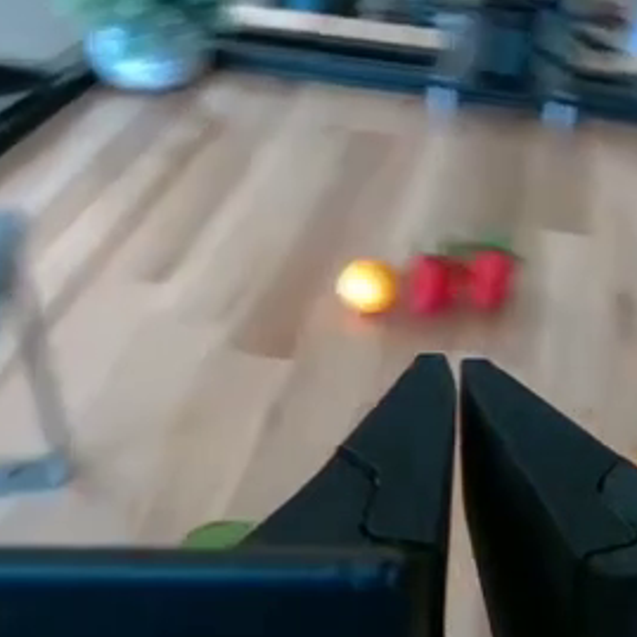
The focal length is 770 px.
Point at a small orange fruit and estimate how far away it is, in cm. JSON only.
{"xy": [368, 278], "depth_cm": 44.3}
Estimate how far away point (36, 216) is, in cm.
51.8
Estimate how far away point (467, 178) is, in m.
0.597
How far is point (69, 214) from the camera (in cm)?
52.3
